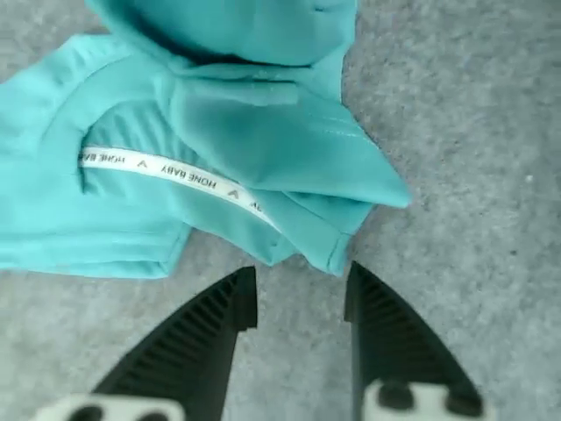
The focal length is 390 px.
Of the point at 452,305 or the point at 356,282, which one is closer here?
the point at 356,282

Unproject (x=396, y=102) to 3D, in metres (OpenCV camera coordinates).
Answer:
(0.055, -0.051, 0.187)

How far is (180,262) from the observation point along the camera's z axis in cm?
20.8

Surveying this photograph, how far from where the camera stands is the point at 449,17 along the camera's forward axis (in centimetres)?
18.2

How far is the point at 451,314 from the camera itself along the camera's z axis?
0.186m

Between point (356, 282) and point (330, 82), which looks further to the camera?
point (330, 82)

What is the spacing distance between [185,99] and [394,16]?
0.345 feet

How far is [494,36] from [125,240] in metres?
0.202

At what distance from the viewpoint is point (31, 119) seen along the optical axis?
0.197 metres

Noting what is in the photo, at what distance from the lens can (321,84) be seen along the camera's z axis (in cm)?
18.0

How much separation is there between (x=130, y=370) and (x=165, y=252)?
0.392 feet

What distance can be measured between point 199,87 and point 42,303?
0.153 m

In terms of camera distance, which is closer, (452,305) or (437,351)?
(437,351)

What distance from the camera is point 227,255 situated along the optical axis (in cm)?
20.3

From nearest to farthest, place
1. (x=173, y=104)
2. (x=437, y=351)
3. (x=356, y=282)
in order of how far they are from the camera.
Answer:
1. (x=437, y=351)
2. (x=356, y=282)
3. (x=173, y=104)

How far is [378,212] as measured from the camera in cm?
19.0

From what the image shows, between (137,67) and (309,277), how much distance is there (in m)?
0.128

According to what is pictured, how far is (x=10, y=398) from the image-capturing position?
22.8 centimetres

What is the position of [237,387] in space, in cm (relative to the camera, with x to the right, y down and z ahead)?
(-2.2, 9.1, 20.5)

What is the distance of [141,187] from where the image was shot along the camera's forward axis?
20.3cm

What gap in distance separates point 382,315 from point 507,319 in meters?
0.113

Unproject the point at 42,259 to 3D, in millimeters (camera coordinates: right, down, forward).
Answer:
(-131, 26, 220)

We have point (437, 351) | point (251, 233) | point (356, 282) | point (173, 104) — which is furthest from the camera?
point (251, 233)
